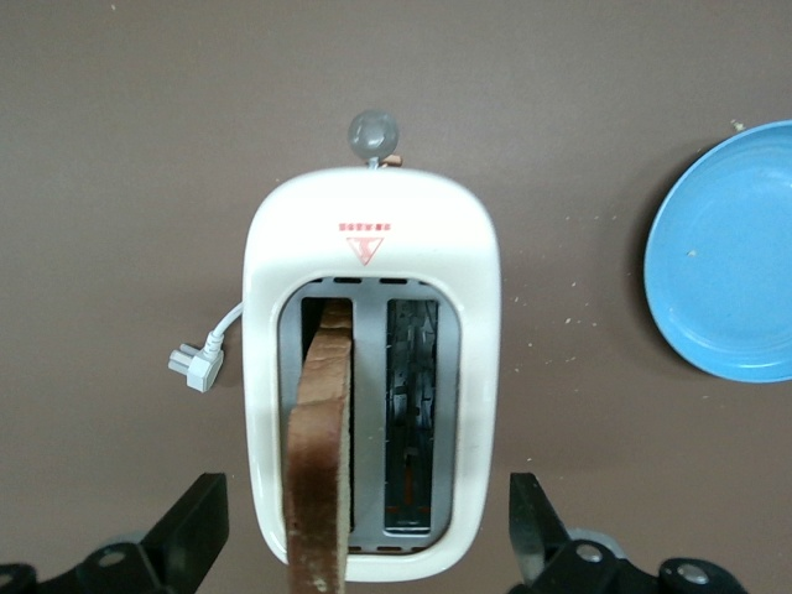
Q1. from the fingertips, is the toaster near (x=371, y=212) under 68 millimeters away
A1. No

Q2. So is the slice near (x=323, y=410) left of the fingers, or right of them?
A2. Left for the slice near (x=323, y=410).

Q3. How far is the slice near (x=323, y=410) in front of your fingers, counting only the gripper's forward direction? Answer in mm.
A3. Looks like 18 millimeters.

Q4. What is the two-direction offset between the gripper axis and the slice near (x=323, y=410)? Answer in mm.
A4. Shift 19 millimeters left and 20 millimeters up.

